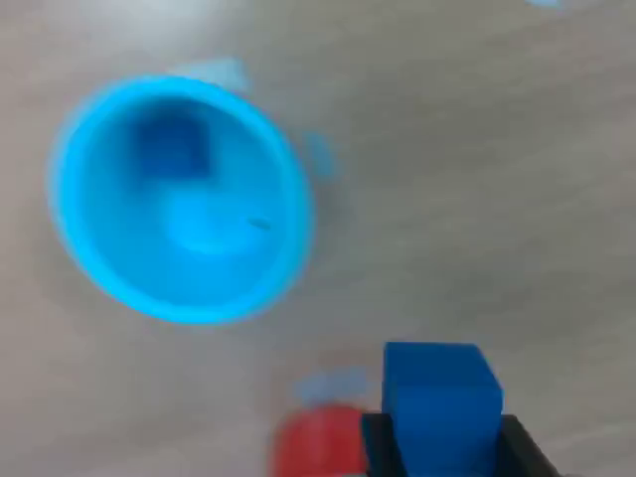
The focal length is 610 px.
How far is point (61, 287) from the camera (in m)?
0.335
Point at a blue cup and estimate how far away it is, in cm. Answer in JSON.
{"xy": [182, 209], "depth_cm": 31.7}
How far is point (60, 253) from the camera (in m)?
0.329
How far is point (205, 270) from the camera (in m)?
0.296
